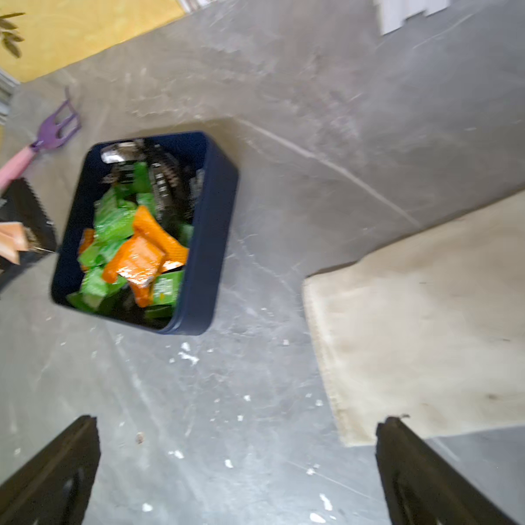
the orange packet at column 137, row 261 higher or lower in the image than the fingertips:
higher
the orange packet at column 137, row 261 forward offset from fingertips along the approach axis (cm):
20.7
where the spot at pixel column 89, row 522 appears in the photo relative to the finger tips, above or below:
below
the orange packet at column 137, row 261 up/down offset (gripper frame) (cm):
4.4 down
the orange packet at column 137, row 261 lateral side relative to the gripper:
left
